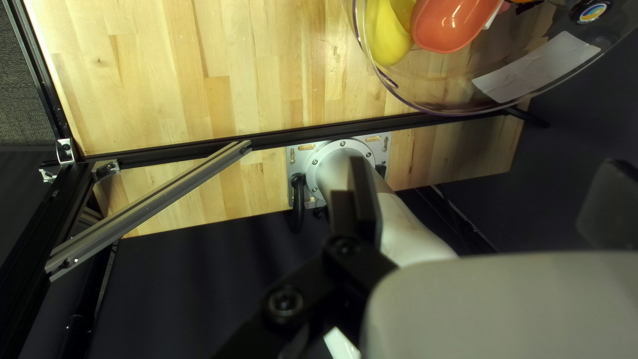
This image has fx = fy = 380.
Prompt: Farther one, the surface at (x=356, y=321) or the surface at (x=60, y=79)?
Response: The surface at (x=60, y=79) is deeper.

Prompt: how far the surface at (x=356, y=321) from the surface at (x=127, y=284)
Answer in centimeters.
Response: Estimated: 85.6 cm.

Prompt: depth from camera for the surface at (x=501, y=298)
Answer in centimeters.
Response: The camera is 7.0 cm from the surface at (x=501, y=298).

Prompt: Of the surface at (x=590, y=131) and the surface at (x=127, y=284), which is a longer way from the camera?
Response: The surface at (x=127, y=284), by depth.

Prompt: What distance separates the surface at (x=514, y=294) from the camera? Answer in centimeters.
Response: About 7.1 cm from the camera.

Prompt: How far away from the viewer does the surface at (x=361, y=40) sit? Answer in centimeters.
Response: That's 39.3 cm.

